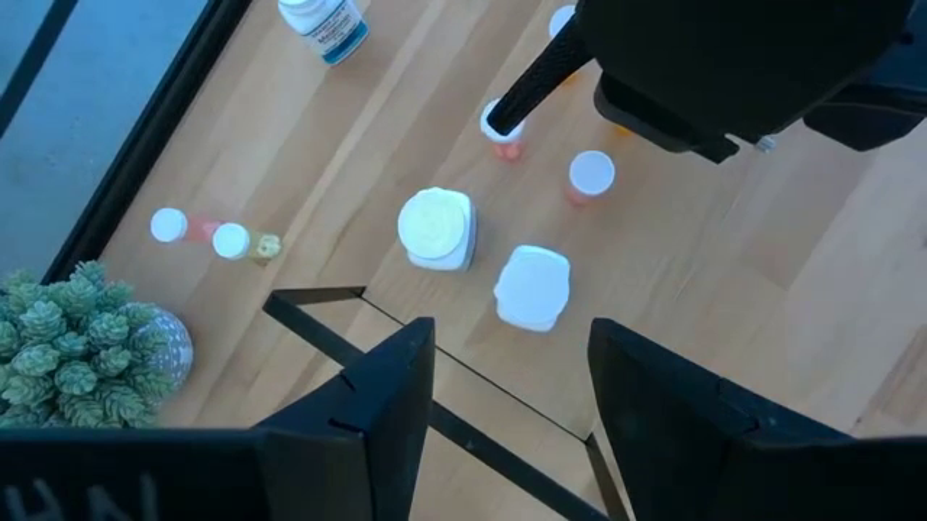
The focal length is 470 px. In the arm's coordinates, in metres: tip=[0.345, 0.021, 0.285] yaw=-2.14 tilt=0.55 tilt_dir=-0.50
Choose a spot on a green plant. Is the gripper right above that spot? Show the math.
Green plant: pixel (81, 381)
Going straight down, the gripper lands at: (498, 357)
Offset right in the picture ≈ -0.272 m
Offset up in the picture ≈ -0.016 m
Picture right, in the arm's axes = (cos(yaw), sin(yaw)) = (cos(-2.14), sin(-2.14)) = (-0.539, -0.842)
Picture up, in the arm's axes = (-sin(yaw), cos(yaw)) = (0.842, -0.539)
Move = offset right × picture right + offset up × picture up = -0.272 × (-0.539, -0.842) + (-0.016) × (0.842, -0.539) = (0.133, 0.238) m
Target = tip + move = (0.345, 0.021) + (0.133, 0.238) = (0.478, 0.259) m
Length of the move = √(0.133² + 0.238²) = 0.273 m
Lined up (within 0.02 m)? 0.273 ≥ 0.02, so no
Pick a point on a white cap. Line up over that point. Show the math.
White cap: pixel (168, 219)
Going straight down, the gripper lands at: (498, 357)
Offset right in the picture ≈ -0.256 m
Offset up in the picture ≈ 0.106 m
Picture right, in the arm's axes = (cos(yaw), sin(yaw)) = (cos(-2.14), sin(-2.14)) = (-0.539, -0.842)
Picture up, in the arm's axes = (-sin(yaw), cos(yaw)) = (0.842, -0.539)
Move = offset right × picture right + offset up × picture up = -0.256 × (-0.539, -0.842) + 0.106 × (0.842, -0.539) = (0.227, 0.158) m
Target = tip + move = (0.345, 0.021) + (0.227, 0.158) = (0.572, 0.179) m
Length of the move = √(0.227² + 0.158²) = 0.277 m
Lined up before the move (within 0.02 m)? 0.277 ≥ 0.02, so no
